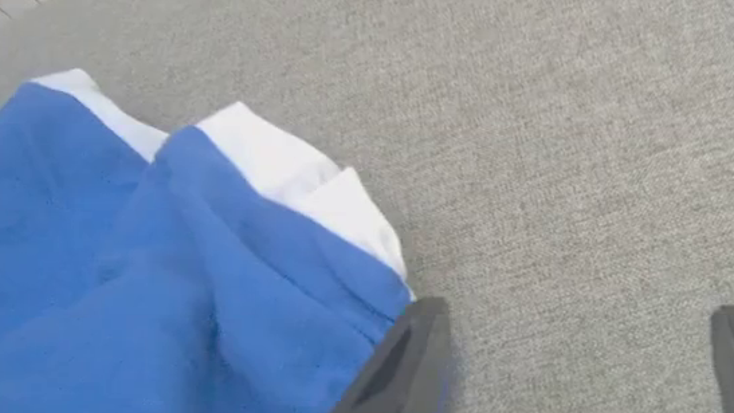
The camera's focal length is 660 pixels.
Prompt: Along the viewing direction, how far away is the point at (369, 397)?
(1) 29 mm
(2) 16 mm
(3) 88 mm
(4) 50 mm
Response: 3

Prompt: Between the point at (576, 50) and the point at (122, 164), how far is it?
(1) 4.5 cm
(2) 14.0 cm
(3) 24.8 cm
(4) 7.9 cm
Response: 2

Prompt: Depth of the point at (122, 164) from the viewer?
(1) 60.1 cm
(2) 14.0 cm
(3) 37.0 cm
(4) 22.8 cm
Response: 4

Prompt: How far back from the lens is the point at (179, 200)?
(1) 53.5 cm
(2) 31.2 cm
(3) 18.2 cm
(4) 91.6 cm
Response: 3

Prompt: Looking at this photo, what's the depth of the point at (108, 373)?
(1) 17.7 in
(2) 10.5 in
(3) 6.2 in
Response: 3

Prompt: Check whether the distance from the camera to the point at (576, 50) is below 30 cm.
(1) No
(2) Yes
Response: 2

